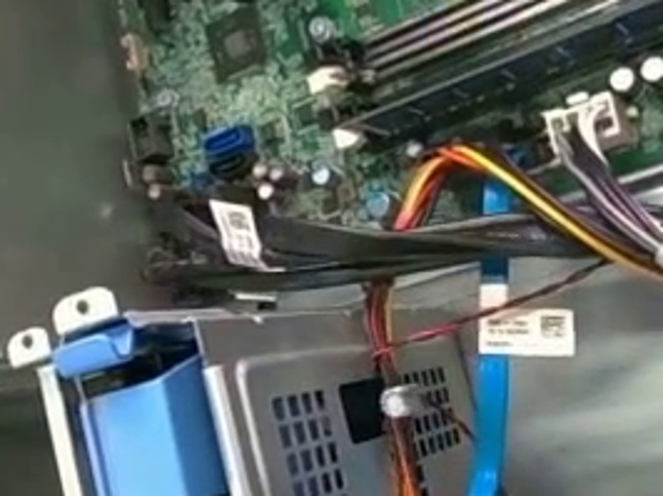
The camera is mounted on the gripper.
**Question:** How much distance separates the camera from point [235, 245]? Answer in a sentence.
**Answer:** From where the picture was taken, point [235, 245] is about 278 mm away.

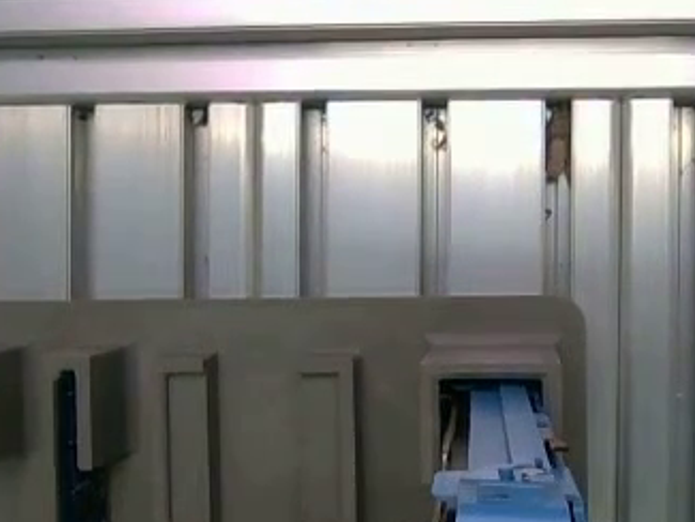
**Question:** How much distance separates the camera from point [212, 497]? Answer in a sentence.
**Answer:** From where the picture was taken, point [212, 497] is about 274 mm away.

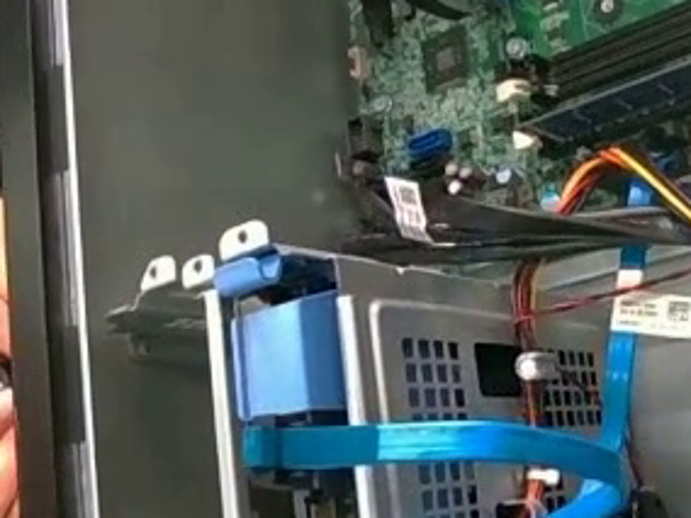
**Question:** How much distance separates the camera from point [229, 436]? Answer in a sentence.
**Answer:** From where the picture was taken, point [229, 436] is about 245 mm away.

